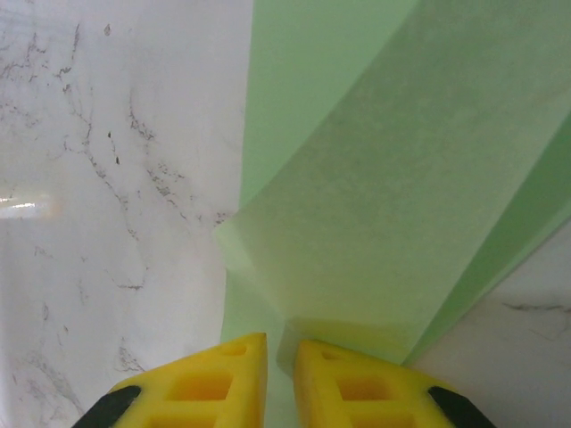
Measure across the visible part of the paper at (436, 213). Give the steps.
Physical size ≈ 7.1 cm
Edge pixels: (238, 213), (565, 213)
Size in the image = 565 - 238 = 327 px
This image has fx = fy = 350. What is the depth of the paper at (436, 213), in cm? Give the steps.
Depth = focal length * physical size / size in the image = 350 * 7.1 / 327 = 7.6 cm
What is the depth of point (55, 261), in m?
0.182
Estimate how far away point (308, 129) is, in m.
0.083
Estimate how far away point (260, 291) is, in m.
0.099
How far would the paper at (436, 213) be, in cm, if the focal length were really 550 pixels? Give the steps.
Depth = focal length * physical size / size in the image = 550 * 7.1 / 327 = 11.9 cm
